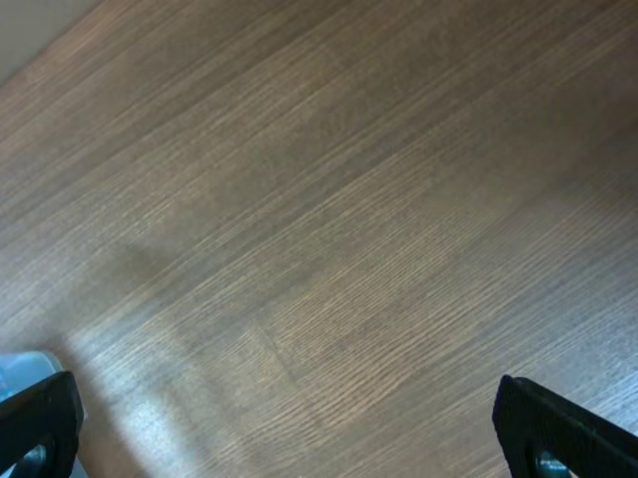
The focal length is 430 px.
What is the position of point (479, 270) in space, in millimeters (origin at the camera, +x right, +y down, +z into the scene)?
(114, 22, 313)

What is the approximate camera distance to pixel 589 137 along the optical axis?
31.6 centimetres

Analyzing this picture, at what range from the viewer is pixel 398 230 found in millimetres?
318

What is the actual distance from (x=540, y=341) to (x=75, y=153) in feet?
1.25

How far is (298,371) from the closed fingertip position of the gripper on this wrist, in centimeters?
22.9

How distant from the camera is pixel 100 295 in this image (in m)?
0.33

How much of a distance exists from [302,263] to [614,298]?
21.9cm

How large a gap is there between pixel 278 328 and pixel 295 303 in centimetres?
2.3

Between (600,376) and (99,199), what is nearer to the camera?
(600,376)

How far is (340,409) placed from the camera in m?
0.31

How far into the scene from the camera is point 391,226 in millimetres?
319

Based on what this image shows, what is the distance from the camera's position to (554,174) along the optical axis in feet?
1.03

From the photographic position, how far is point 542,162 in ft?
1.04

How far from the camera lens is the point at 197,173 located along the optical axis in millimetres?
330

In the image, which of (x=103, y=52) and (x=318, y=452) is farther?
(x=103, y=52)

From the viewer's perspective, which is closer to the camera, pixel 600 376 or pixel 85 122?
pixel 600 376

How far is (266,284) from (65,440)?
0.23 metres

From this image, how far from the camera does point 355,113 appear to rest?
0.33 meters

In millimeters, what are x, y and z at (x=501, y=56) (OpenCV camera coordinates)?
(135, -135, 324)

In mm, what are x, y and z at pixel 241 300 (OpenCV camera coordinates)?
(-58, 46, 321)

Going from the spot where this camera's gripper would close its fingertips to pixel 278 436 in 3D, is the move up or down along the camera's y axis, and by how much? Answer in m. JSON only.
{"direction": "down", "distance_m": 0.109}

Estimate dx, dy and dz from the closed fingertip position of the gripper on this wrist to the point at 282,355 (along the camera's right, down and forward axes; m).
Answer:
(-0.022, 0.051, 0.222)

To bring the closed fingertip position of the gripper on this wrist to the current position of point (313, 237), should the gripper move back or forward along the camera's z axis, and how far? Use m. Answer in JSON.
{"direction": "forward", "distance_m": 0.227}

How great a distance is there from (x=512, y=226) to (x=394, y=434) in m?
0.17

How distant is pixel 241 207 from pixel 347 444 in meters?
0.19
